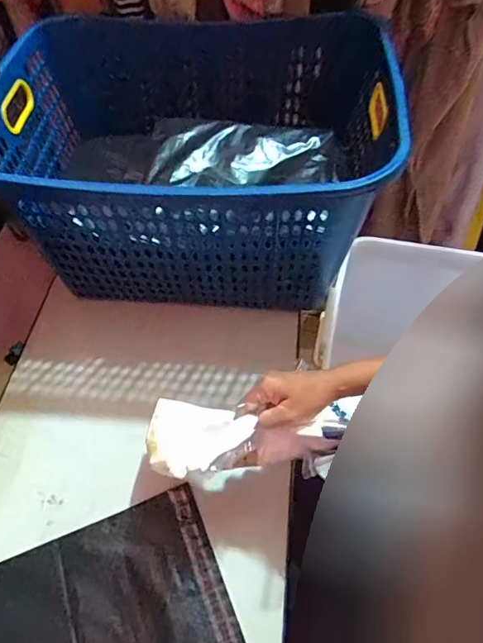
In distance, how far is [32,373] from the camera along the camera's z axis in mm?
721

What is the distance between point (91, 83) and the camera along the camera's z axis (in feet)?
2.632

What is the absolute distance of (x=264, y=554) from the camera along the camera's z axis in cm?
56.5

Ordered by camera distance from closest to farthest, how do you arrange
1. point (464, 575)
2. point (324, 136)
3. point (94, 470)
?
point (464, 575), point (94, 470), point (324, 136)

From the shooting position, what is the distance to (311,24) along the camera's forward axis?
28.36 inches

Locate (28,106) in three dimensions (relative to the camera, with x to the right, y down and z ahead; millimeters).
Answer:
(-321, -324, 680)

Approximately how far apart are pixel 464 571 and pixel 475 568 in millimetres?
11

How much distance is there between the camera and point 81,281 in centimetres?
72.3

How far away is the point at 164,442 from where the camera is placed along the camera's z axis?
1.726 ft

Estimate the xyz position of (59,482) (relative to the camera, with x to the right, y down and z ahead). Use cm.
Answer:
(-25.1, 22.1, 62.3)

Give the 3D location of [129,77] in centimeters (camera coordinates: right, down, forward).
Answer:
(-19.7, -42.9, 80.2)

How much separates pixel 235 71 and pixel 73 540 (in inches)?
29.44

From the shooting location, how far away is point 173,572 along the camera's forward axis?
0.557 meters

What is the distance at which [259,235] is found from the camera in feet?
1.952

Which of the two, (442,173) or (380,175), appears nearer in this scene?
(380,175)

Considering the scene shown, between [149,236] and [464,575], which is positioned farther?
[149,236]

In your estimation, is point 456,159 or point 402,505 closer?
point 402,505

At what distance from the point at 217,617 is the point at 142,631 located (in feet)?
0.282

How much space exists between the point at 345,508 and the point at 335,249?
1.071 ft

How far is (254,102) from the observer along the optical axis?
82.0 cm

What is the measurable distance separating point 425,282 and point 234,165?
0.403 metres

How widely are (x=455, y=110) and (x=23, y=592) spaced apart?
1.040 meters

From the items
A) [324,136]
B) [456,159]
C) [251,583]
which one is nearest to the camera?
[251,583]
